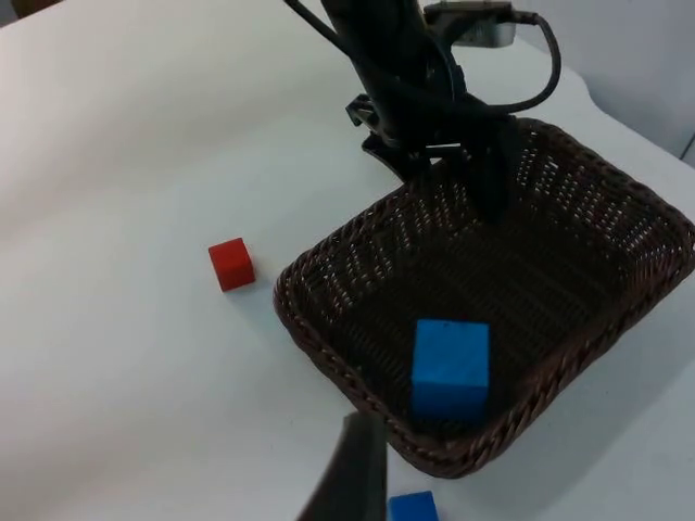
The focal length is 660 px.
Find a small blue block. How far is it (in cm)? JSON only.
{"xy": [411, 502], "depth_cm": 42.9}
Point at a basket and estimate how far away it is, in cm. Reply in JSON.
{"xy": [588, 249], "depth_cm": 57.1}
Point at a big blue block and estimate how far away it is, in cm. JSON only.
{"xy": [450, 379], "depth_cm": 43.9}
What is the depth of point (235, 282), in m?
0.551
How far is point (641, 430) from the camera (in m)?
0.492
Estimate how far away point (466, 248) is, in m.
0.574
